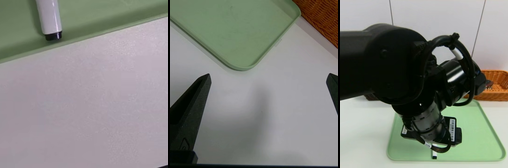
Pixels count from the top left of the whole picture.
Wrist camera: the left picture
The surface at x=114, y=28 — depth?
The depth is 22.9 centimeters.

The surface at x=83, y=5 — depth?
The depth is 22.0 centimeters.

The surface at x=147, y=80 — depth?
The depth is 25.6 centimeters.

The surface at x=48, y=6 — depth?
The depth is 19.8 centimeters.

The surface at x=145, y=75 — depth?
The depth is 25.4 centimeters.

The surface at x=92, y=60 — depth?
The depth is 23.8 centimeters.

